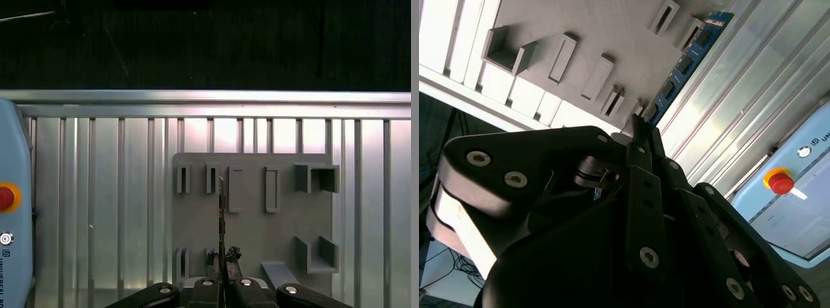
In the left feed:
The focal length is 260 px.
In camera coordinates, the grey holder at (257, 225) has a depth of thirteen inches.
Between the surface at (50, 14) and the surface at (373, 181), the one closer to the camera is the surface at (373, 181).
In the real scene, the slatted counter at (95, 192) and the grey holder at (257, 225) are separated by nine inches, point to point.
